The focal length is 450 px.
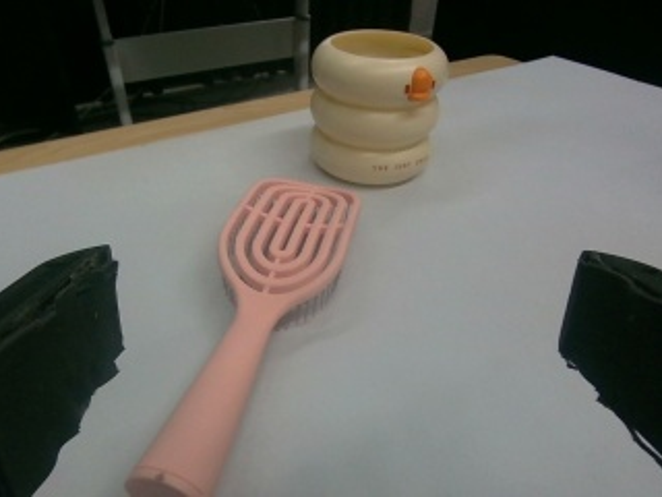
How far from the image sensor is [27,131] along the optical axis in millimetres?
1580

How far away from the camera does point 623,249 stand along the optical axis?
0.323m

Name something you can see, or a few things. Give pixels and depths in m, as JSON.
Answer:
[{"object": "brush", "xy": [259, 307], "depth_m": 0.225}, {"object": "cup", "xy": [379, 102], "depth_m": 0.320}, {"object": "pale grey desk", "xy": [480, 311], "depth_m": 0.268}]

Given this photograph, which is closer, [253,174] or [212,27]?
[253,174]

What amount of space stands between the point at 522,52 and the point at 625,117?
0.652 m

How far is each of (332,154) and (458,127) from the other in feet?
0.581

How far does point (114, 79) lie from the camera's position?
4.979 feet

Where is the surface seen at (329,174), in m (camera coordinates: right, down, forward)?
(-0.001, -0.062, 0.381)

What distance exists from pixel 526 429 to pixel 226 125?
40.5 cm

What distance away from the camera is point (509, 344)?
0.819 ft

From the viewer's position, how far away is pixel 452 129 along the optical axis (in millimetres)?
466

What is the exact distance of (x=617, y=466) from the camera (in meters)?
0.201

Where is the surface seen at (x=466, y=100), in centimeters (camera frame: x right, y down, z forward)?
(15.5, -17.0, 52.9)

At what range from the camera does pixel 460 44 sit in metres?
1.285

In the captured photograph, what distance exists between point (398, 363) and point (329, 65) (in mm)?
213

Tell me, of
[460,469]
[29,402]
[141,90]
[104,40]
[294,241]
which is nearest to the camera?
[29,402]

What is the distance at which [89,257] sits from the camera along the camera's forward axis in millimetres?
78

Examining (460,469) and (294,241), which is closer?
(460,469)
